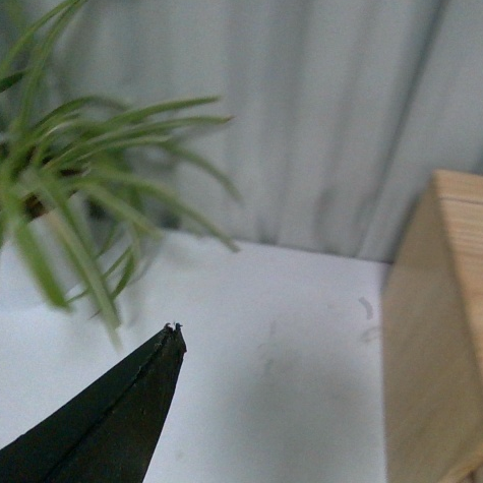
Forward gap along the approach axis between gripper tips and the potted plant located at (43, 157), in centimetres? The potted plant located at (43, 157): 32.0 centimetres.
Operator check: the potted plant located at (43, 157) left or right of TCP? Left, no doubt.
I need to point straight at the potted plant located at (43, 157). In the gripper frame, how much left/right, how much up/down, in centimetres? Go 27.0 centimetres left and 5.7 centimetres down.
